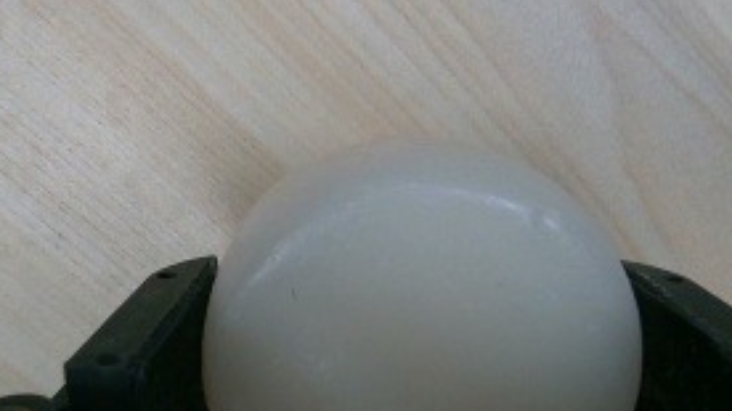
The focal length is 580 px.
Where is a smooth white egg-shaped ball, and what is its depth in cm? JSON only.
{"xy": [425, 335], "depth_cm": 7.6}
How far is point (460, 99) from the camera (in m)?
0.128
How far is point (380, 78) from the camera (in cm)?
12.6
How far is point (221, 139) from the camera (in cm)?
12.9
